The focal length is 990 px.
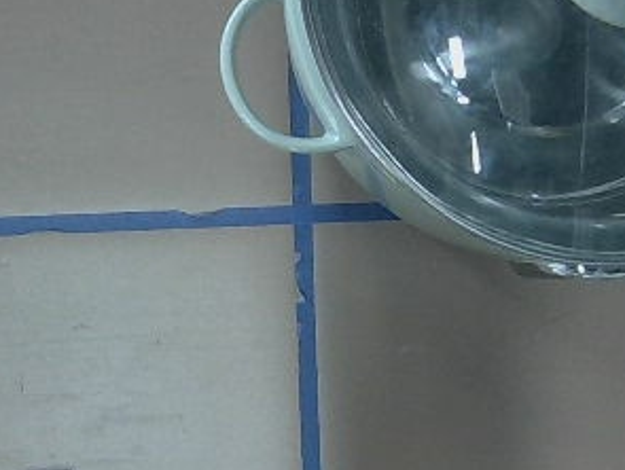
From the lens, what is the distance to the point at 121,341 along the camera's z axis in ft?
1.701

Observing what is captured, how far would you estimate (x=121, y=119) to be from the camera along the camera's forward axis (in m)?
0.509

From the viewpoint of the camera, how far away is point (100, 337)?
1.699 feet

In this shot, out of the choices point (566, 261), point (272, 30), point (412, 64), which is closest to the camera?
point (566, 261)

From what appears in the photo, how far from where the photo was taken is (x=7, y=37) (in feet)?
1.657

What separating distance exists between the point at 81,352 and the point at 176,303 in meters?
0.057

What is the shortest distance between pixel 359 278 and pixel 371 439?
8.6cm

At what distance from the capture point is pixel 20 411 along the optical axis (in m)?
0.520

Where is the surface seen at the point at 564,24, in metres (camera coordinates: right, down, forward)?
(0.109, -0.091, 0.430)

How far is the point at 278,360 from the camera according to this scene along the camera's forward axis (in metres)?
0.520

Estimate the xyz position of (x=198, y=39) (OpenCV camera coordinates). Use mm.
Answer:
(-58, -100, 507)

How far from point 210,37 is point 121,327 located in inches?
6.19

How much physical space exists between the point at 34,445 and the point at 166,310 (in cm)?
10.1

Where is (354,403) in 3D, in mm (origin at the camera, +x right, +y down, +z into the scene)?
(22, 89, 523)

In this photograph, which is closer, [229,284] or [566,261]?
[566,261]

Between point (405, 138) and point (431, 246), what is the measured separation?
0.143 m

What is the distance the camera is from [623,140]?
1.456ft

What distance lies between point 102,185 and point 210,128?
6.3cm

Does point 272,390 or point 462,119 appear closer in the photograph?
point 462,119

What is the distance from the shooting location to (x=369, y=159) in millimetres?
382

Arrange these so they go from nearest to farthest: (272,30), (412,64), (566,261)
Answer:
(566,261) < (412,64) < (272,30)

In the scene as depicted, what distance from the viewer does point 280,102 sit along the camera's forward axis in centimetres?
51.0

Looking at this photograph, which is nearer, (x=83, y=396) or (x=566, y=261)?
(x=566, y=261)
